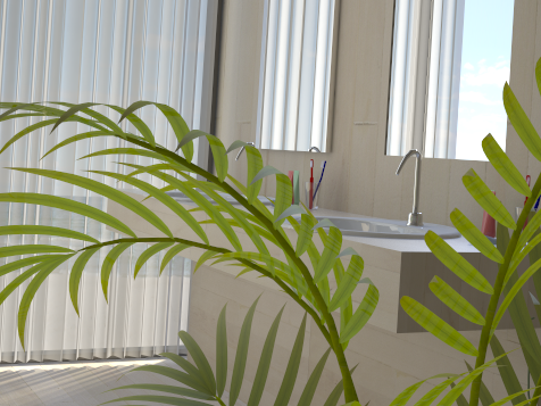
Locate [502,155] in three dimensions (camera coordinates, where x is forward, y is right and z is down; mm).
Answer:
(719, 169, -34)

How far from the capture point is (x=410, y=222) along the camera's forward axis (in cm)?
282

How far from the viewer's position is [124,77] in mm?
4422

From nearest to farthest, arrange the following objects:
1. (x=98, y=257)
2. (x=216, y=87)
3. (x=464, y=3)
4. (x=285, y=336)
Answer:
(x=464, y=3) < (x=285, y=336) < (x=98, y=257) < (x=216, y=87)

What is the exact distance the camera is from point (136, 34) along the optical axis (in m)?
4.46

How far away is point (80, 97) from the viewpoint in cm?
439

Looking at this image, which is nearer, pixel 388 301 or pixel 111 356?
pixel 388 301

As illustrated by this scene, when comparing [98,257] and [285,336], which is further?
[98,257]

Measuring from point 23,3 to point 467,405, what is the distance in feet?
11.9

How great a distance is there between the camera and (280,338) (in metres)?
3.66

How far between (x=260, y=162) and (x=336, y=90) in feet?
9.47

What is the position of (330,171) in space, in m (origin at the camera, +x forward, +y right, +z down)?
(3.64, 0.22, -0.12)

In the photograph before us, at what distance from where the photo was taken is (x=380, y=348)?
9.88ft

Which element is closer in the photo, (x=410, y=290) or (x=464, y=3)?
(x=410, y=290)

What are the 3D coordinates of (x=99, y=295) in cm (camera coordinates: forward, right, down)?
(450, -74, 40)

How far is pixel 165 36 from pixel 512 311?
3740 millimetres

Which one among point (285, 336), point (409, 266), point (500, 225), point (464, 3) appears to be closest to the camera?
point (500, 225)

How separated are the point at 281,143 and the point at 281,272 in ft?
10.1

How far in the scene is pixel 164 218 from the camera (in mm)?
3652

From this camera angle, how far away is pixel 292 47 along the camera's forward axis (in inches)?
154

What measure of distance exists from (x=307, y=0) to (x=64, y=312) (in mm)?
1685

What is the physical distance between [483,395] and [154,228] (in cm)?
282

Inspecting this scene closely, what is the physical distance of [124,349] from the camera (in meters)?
4.50
